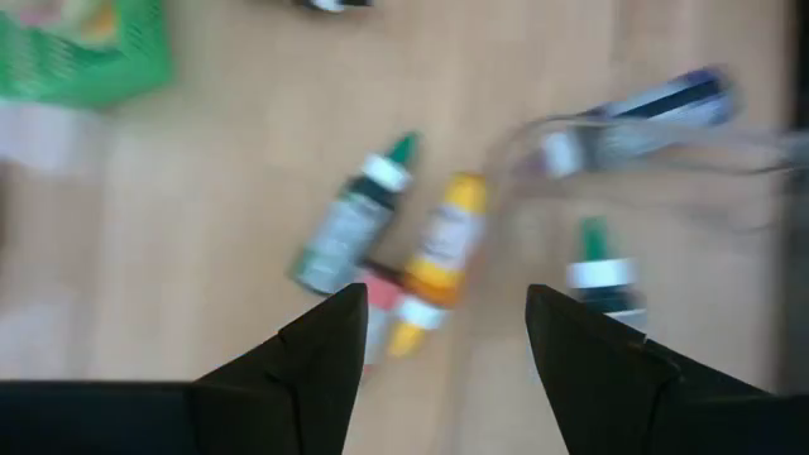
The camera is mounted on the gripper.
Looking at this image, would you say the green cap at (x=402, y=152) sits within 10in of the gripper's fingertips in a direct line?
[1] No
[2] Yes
2
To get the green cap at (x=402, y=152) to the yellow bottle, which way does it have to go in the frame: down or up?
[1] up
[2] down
2
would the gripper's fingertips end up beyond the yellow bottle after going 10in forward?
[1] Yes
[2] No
1
